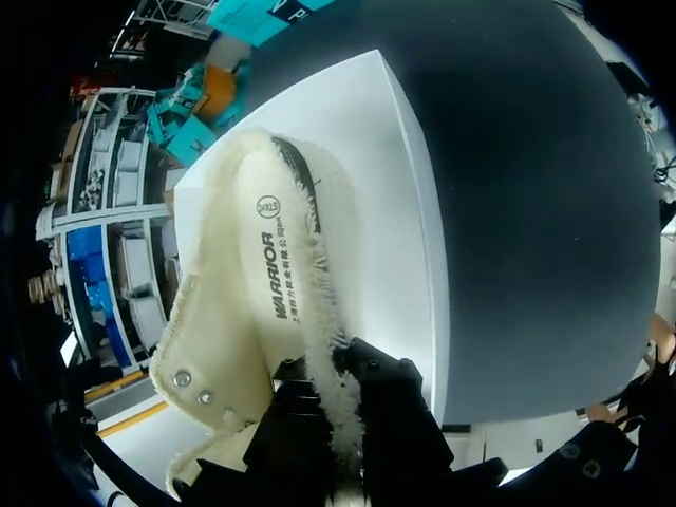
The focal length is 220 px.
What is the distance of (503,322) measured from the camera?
0.625 ft

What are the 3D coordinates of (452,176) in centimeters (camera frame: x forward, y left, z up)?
(21.9, -13.0, 8.5)

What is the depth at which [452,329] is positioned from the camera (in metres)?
0.222

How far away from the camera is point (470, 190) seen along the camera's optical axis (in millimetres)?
209

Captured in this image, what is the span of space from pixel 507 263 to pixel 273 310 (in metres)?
0.231

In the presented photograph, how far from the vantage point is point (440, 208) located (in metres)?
0.227

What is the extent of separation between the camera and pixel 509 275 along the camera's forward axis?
0.618 feet

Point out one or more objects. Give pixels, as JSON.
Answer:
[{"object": "white box", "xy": [396, 222]}]

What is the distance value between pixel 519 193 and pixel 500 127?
0.083 m

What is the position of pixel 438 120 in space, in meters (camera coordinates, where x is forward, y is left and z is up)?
(0.219, -0.124, 0.161)

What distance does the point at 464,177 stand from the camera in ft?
0.694

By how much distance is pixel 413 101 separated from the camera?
0.234 meters

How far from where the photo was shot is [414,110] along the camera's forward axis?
23.4 centimetres

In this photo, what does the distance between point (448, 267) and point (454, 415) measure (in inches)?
8.17

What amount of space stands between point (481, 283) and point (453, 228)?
0.225 feet
